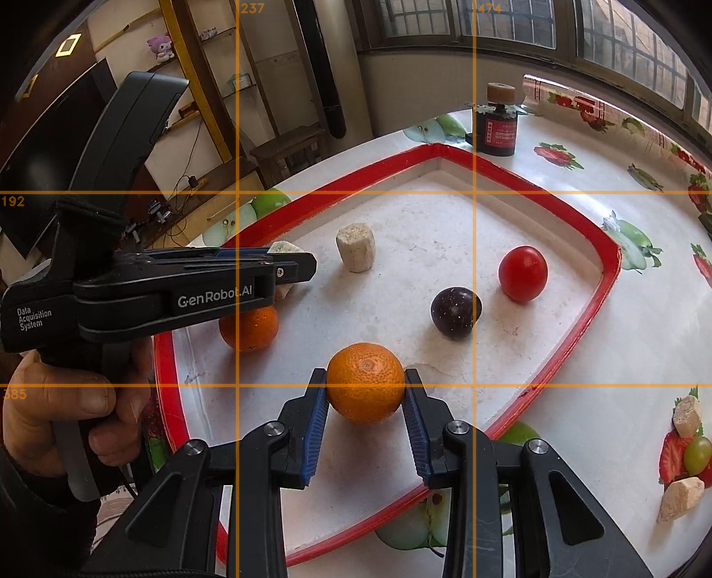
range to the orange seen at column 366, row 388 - 4.0 inches
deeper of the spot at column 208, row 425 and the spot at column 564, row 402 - the spot at column 208, row 425
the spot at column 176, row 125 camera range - 46.4 inches
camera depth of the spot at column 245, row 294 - 3.8 inches
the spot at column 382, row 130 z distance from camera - 70.7 inches
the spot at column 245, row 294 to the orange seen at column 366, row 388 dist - 2.3 inches
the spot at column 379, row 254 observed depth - 7.6 inches
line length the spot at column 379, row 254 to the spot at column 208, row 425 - 6.4 inches
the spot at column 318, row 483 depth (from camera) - 4.5 inches
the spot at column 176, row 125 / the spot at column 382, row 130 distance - 59.3 inches
